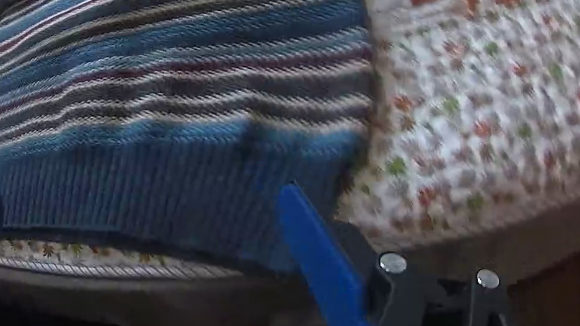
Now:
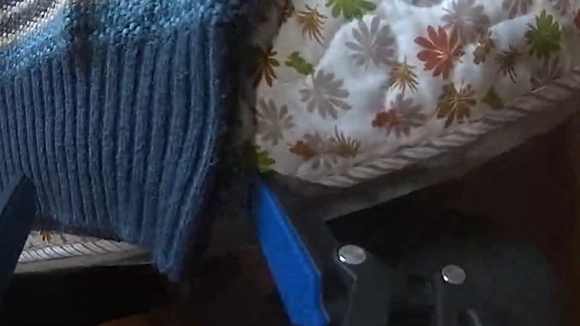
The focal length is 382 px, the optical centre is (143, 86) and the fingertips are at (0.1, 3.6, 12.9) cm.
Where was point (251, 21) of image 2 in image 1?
[353, 163]
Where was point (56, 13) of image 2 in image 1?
[228, 119]
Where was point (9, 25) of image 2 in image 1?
[176, 110]
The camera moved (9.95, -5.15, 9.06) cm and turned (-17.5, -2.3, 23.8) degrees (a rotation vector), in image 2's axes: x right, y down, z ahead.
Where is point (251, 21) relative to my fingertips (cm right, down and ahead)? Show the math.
Same point in image 1: (353, 163)
Lens distortion: too large to triangulate
Depth ≈ 11.2 cm
Right of the camera ≈ 3.3 cm
Down from the camera ≈ -2.0 cm
Offset = (right, down, depth) - fingertips = (3.3, -2.0, 11.2) - (0.1, 3.6, 12.9) = (3.2, -5.6, -1.7) cm
Would the fingertips close on that exact spot? no
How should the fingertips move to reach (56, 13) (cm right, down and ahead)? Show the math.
Same point in image 1: (228, 119)
Lens distortion: small
Corrected for the turn = (228, 119) rotated by (17.5, 2.3, -23.8) degrees = (229, -39)
Parallax in x = 229 - 56 = 173 px
Pixels from centre = 229 - 143 = 86 px
Depth = (focal length · move right - pixels from centre · move ahead) / parallax = (382 · 9.95 - 86 · 9.06) / 173 = (3800.9 - 779.16) / 173 = 3021.74 / 173 = 17.5 cm
Right of the camera = (x - centre x) · depth / focal length = (56 - 143) · 17.5 / 382 = -4.0 cm
Down from the camera = (y - centre y) · depth / focal length = (13 - 86) · 17.5 / 382 = -3.3 cm
Offset = (right, down, depth) - fingertips = (-4.0, -3.3, 17.5) - (0.1, 3.6, 12.9) = (-4.1, -6.9, 4.6) cm
Would the fingertips close on that exact spot? no
